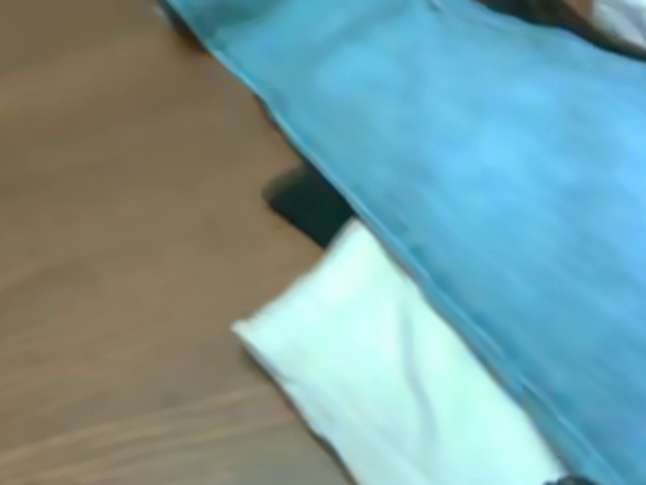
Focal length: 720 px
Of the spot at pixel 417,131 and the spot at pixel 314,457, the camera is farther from the spot at pixel 417,131.
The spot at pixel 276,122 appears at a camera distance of 49.4 centimeters.
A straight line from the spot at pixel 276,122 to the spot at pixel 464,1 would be 15.5 centimeters long.
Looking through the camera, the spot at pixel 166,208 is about 44.9 centimeters away.
